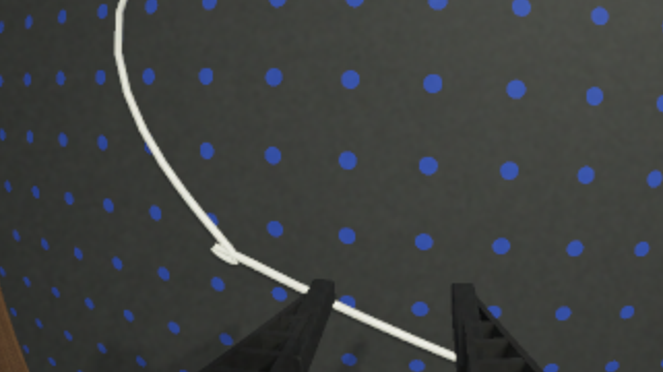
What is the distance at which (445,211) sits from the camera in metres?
0.201

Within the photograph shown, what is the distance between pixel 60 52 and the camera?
0.236 metres

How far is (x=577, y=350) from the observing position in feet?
0.666

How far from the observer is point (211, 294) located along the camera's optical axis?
0.808 ft

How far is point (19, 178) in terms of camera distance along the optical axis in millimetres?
271

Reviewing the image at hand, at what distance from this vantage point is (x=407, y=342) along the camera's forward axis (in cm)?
22.4

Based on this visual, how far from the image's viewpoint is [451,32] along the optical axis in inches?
7.10

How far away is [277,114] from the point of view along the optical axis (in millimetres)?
209

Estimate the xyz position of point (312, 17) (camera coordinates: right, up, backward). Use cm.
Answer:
(-1.0, 7.6, -19.4)

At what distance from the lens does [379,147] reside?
0.660ft
